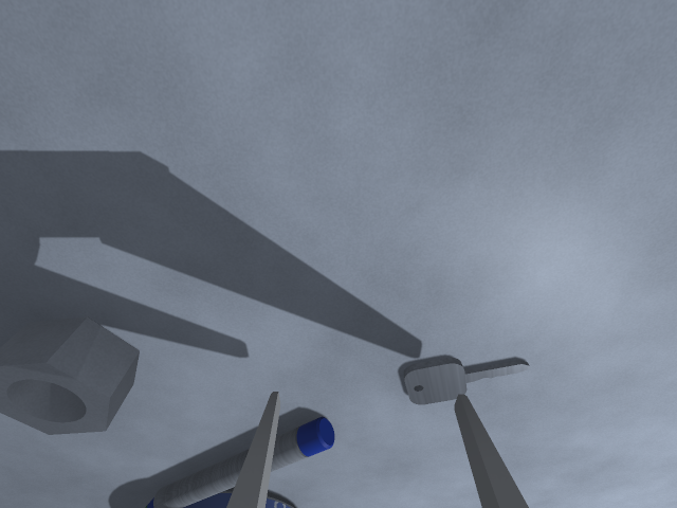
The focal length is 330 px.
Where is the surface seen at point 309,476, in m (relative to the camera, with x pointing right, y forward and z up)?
(-0.016, 0.185, -0.125)

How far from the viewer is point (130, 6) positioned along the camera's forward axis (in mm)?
71

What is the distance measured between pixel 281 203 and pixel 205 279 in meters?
0.039

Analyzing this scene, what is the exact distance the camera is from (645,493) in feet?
0.651

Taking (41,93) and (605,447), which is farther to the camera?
(605,447)

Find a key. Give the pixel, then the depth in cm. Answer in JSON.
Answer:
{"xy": [450, 378], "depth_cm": 13.4}

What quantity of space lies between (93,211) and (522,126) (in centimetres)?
12.1

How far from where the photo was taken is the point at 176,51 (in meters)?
0.075

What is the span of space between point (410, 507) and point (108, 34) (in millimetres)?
265

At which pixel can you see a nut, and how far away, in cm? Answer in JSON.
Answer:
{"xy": [70, 365], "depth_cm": 10.7}

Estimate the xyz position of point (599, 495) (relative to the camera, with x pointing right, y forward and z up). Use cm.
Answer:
(15.8, 20.0, -14.6)

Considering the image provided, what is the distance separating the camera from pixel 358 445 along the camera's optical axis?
167 mm

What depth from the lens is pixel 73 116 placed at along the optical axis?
0.083m

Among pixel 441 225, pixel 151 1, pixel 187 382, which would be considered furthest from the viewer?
pixel 187 382

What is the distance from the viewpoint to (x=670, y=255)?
0.349 feet

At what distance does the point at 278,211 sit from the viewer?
9.7cm

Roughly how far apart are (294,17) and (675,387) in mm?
204

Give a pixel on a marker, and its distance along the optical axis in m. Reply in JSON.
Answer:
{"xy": [230, 467], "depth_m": 0.161}

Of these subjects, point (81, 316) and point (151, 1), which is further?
point (81, 316)

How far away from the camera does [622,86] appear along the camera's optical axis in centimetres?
8.0
